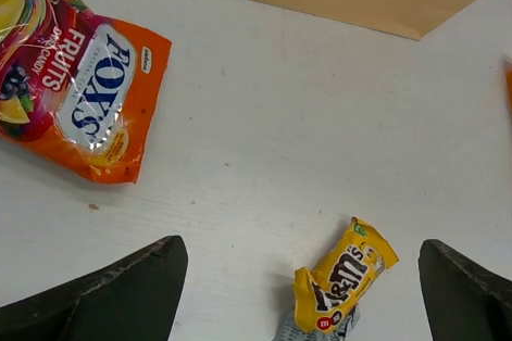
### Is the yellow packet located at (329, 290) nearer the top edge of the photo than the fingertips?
No.

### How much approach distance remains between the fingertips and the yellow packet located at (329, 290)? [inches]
3.2 in or so.

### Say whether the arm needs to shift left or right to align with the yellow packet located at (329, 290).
My answer: right.

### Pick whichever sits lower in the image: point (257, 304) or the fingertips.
In the image, point (257, 304) appears lower than the fingertips.

